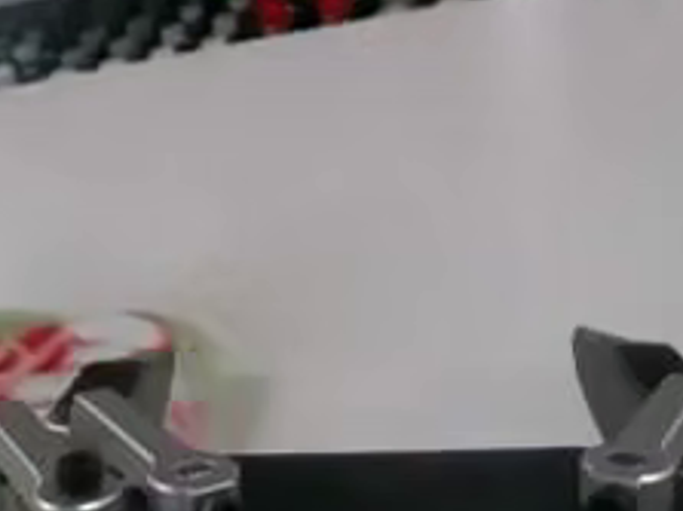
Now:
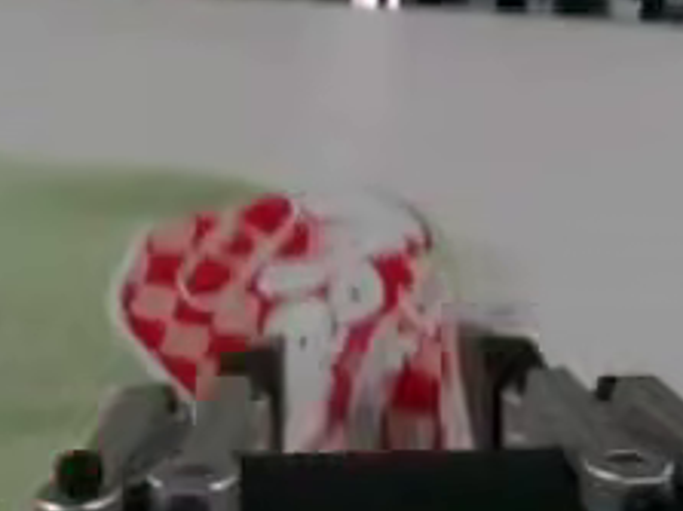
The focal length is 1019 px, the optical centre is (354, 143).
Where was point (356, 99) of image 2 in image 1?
[552, 66]
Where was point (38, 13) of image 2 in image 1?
[255, 61]
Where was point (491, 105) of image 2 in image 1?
[675, 42]
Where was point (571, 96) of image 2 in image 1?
out of view
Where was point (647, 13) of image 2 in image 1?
out of view
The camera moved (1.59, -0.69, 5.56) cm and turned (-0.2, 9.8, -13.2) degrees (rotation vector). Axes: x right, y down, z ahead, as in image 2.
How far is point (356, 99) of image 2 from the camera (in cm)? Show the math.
Same point in image 1: (552, 66)
Lens distortion: small
Corrected for the turn = (552, 66) rotated by (0.2, -9.8, 13.2) degrees = (389, 91)
Parallax in x = 389 - 356 = 33 px
Pixels from centre = 389 - 354 = 35 px
Depth = (focal length * move right - pixels from centre * move ahead) / parallax = (1019 * 1.59 - 35 * 5.56) / 33 = (1620.21 - 194.6) / 33 = 1425.61 / 33 = 43.2 cm
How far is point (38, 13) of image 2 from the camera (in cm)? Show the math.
Same point in image 1: (255, 61)
Lens distortion: small
Corrected for the turn = (255, 61) rotated by (0.2, -9.8, 13.2) degrees = (99, 13)
Parallax in x = 99 - 38 = 61 px
Pixels from centre = 99 - 354 = -255 px
Depth = (focal length * move right - pixels from centre * move ahead) / parallax = (1019 * 1.59 - (-255) * 5.56) / 61 = (1620.21 - (-1417.8)) / 61 = 3038.01 / 61 = 49.8 cm
